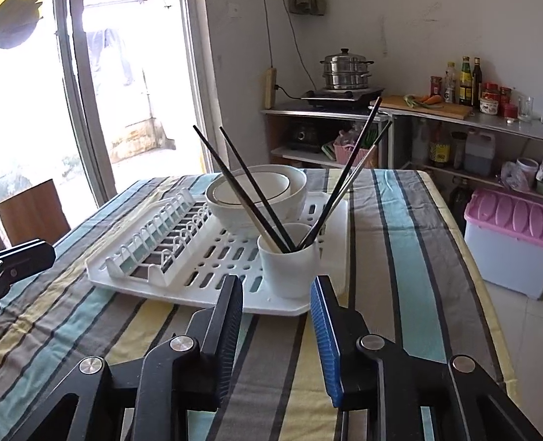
> Determine the distance from the spot at pixel <453, 83> to the spot at pixel <161, 186>.
[A] 749 mm
[B] 1464 mm
B
> Quick one: the spot at pixel <232, 245> or the spot at pixel <483, 14>, which is farther out from the camera?
[A] the spot at pixel <232, 245>
[B] the spot at pixel <483, 14>
B
> 3000 mm: is the spot at pixel <264, 28> farther than that from the camera?
[A] No
[B] Yes
A
> For this image, is the spot at pixel <453, 83> less than 700 mm away from the camera?
[A] No
[B] Yes
A
